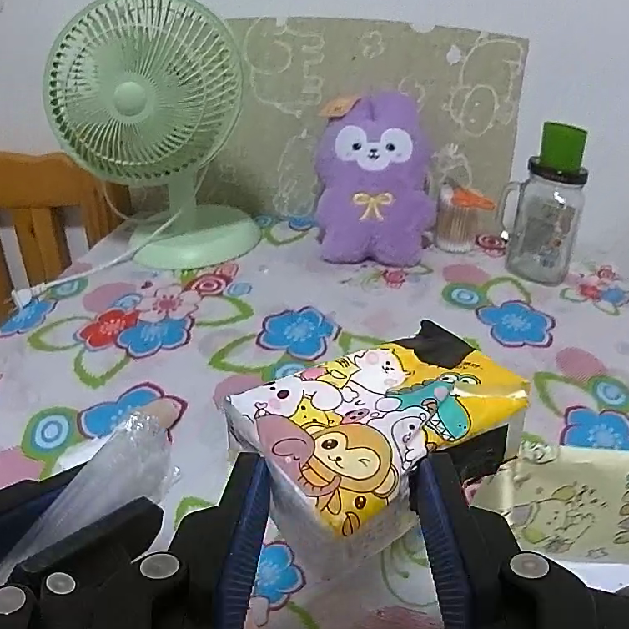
Which side of the image is free of the green desk fan, left or right? Answer in JSON.
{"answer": "right"}

If the picture were mirrored vertically, on which side of the green desk fan would the yellow cartoon-print tissue pack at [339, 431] show up, left or right? Answer in JSON.
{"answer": "right"}

If a depth cutoff kept only the closer of the purple plush toy and the yellow cartoon-print tissue pack, would the purple plush toy be kept? Answer in JSON.
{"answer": "no"}

A curtain is raised over the photo from its bottom edge. Which of the yellow cartoon-print tissue pack or the green desk fan gets covered first? Answer in JSON.
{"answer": "the yellow cartoon-print tissue pack"}

